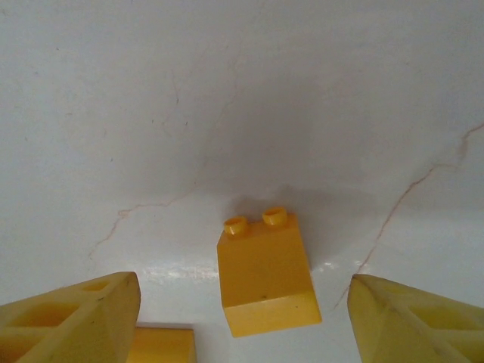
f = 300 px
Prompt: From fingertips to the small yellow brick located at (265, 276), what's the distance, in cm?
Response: 1.1 cm

